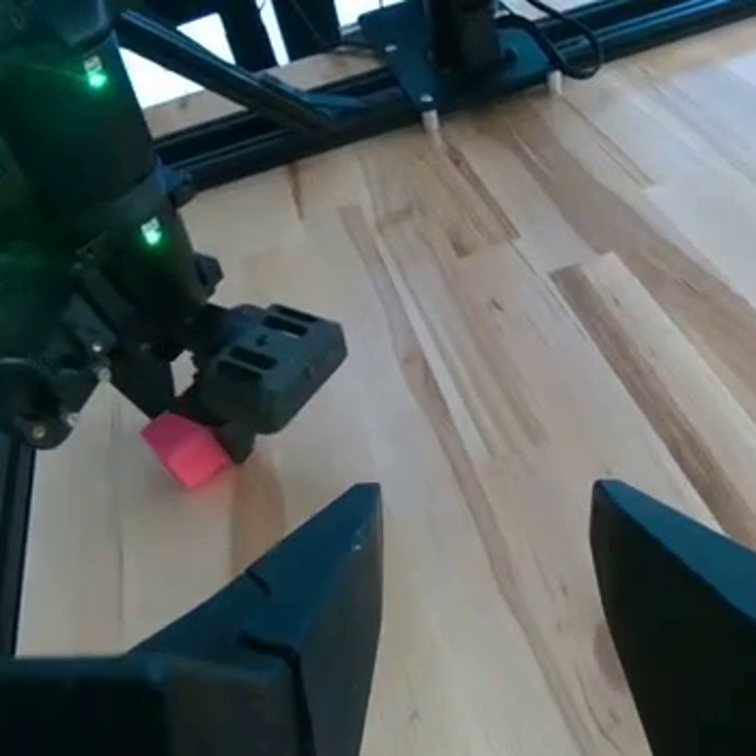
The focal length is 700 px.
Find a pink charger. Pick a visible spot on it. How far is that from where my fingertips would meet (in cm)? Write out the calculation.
Where the fingertips would meet: pixel (502, 505), depth ≈ 10.9 cm
Pink charger: pixel (184, 442), depth ≈ 34.8 cm
Ahead = object depth - fingertip depth = 34.8 - 10.9 = 23.9 cm
Right of the fingertips ≈ -13.6 cm
Down from the fingertips ≈ 1.0 cm
Straight-line distance = √(ahead² + right² + down²) = √(23.9² + (-13.6)² + 1.0²) = 27.5 cm
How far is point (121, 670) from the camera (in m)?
0.035
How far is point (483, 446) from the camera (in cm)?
35.2
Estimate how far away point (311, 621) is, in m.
0.064
